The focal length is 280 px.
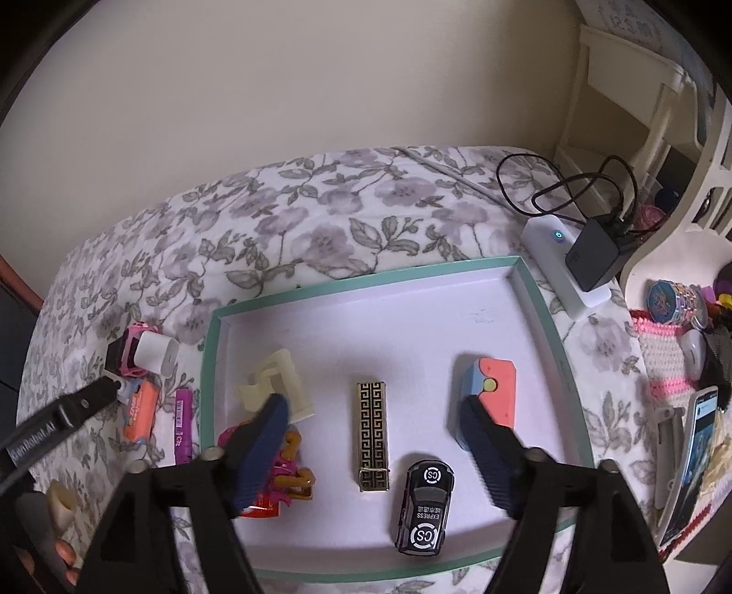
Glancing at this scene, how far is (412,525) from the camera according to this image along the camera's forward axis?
142mm

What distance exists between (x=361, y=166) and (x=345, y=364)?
11.18 inches

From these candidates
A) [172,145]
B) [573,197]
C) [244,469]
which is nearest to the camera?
[244,469]

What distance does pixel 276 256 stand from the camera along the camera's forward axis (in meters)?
0.29

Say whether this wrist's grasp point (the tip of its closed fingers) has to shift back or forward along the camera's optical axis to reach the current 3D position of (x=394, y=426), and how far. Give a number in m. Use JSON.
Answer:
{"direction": "forward", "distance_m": 0.069}

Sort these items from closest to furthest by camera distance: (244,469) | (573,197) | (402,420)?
(244,469), (402,420), (573,197)

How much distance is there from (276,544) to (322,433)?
10.6 cm

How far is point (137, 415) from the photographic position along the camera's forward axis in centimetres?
19.7

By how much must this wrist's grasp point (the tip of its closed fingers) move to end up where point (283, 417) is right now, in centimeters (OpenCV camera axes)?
(-3.4, -0.1, -3.1)

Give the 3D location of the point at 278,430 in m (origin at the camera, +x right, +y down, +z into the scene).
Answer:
(-0.034, 0.039, 0.093)

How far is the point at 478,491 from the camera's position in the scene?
0.17 metres

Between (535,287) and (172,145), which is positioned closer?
(535,287)

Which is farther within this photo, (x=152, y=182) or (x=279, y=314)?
(x=152, y=182)

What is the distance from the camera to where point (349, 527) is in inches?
6.53

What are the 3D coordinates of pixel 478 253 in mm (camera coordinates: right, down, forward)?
(108, -70, 265)

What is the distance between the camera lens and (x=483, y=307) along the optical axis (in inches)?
9.26

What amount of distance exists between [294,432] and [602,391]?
26.9cm

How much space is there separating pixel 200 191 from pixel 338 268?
0.35 metres

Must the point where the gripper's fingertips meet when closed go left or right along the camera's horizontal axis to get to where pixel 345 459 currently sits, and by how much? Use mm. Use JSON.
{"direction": "left", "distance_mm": 20}

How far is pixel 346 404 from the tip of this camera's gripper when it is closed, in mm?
88

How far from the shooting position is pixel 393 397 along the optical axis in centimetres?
20.9

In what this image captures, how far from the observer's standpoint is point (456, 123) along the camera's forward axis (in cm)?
35.9

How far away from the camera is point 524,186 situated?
31.3cm

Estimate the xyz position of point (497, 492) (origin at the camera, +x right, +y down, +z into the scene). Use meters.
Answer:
(0.039, 0.052, 0.068)

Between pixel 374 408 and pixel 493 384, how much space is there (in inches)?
3.43

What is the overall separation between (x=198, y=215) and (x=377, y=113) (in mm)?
318

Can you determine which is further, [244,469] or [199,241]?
[199,241]
